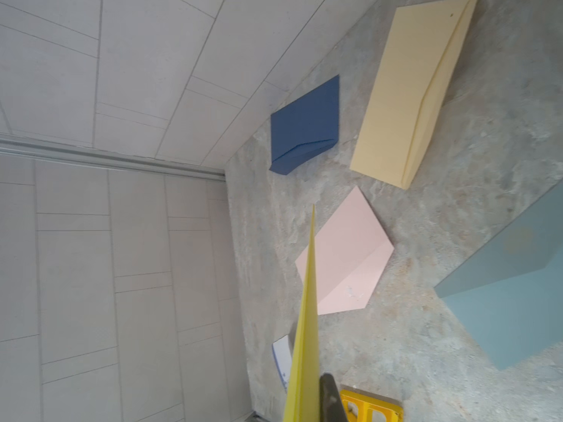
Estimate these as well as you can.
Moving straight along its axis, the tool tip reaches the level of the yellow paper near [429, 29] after 37 centimetres.
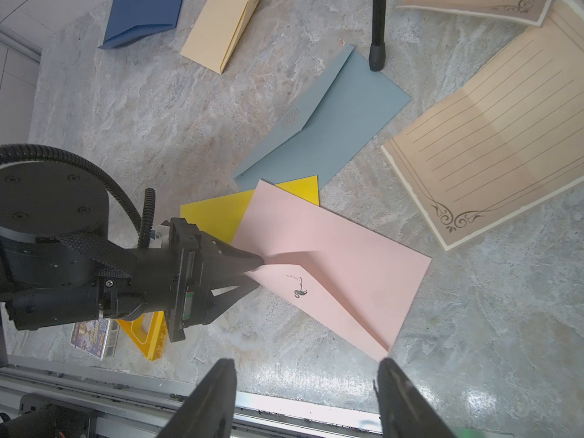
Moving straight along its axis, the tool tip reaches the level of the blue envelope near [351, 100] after 28 centimetres.
